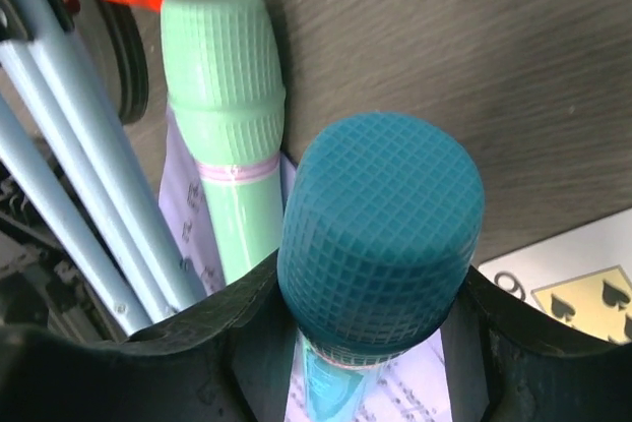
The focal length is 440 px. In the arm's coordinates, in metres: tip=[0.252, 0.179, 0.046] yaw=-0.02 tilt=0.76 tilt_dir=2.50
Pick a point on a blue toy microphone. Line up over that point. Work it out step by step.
Blue toy microphone: pixel (386, 199)
Spot straight below the gripper: (423, 220)
Error right in the image ≈ 0.037 m, ignoring height (the point only appears left of the landing spot because of the viewpoint)
Error up in the image ≈ 0.049 m
Image right, in the arm's axes = (cos(yaw), sin(yaw)) = (cos(-0.02), sin(-0.02)) = (1.000, -0.020)
Image up, in the arm's axes = (-sin(yaw), cos(yaw)) = (0.020, 1.000)
Move = error right * image right + error up * image up = 0.037 * (1.000, -0.020) + 0.049 * (0.020, 1.000) = (0.038, 0.048) m
Target = tip + move = (0.252, 0.179) + (0.038, 0.048) = (0.290, 0.227) m
Distance to move = sqrt(0.038^2 + 0.048^2) = 0.061 m
Lined up before moving (within 0.02 m)? 0.061 >= 0.02, so no
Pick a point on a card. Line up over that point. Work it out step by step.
Card: pixel (602, 276)
Spot straight below the gripper: (423, 220)
Error right in the image ≈ 0.066 m
Error up in the image ≈ 0.001 m
Image right, in the arm's axes = (cos(yaw), sin(yaw)) = (cos(-0.02), sin(-0.02)) = (1.000, -0.020)
Image up, in the arm's axes = (-sin(yaw), cos(yaw)) = (0.020, 1.000)
Move = error right * image right + error up * image up = 0.066 * (1.000, -0.020) + 0.001 * (0.020, 1.000) = (0.066, 0.000) m
Target = tip + move = (0.252, 0.179) + (0.066, 0.000) = (0.318, 0.179) m
Distance to move = sqrt(0.066^2 + 0.000^2) = 0.066 m
Lined up before moving (within 0.02 m)? 0.066 >= 0.02, so no
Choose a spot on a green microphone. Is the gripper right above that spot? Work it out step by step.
Green microphone: pixel (222, 62)
Spot straight below the gripper: (423, 220)
Error right in the image ≈ -0.062 m
Error up in the image ≈ 0.059 m
Image right, in the arm's axes = (cos(yaw), sin(yaw)) = (cos(-0.02), sin(-0.02)) = (1.000, -0.020)
Image up, in the arm's axes = (-sin(yaw), cos(yaw)) = (0.020, 1.000)
Move = error right * image right + error up * image up = -0.062 * (1.000, -0.020) + 0.059 * (0.020, 1.000) = (-0.061, 0.060) m
Target = tip + move = (0.252, 0.179) + (-0.061, 0.060) = (0.191, 0.239) m
Distance to move = sqrt((-0.061)^2 + 0.060^2) = 0.086 m
Lined up (within 0.02 m)? 0.086 >= 0.02, so no
